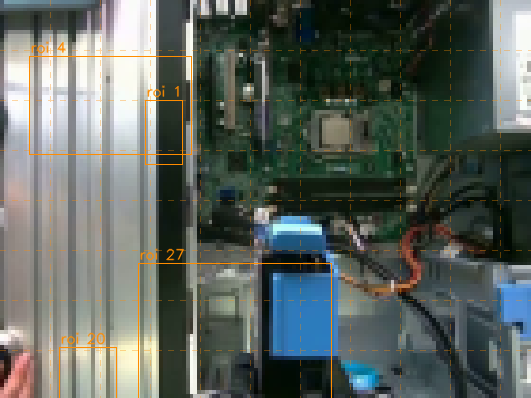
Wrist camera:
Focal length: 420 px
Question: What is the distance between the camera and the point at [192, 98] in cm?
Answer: 30.8 cm, roughly.

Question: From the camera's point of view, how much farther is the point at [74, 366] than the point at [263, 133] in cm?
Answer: The point at [74, 366] is 7.0 cm farther back.

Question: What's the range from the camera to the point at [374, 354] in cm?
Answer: 47.1 cm, roughly.

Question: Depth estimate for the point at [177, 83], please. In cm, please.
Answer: Its depth is about 30.1 cm.

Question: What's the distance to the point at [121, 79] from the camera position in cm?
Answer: 47.2 cm or so.

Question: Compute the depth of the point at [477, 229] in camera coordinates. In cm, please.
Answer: The depth is 47.5 cm.

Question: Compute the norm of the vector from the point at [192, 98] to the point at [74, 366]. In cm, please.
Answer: Somewhere around 34.0 cm.

